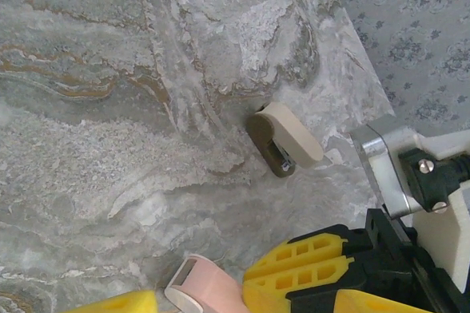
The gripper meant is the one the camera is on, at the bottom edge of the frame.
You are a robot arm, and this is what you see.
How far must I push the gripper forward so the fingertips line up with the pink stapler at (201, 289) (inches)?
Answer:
Around 2.5 in
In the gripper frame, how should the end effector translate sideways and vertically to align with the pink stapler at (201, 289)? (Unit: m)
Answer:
0.025 m to the left and 0.054 m down
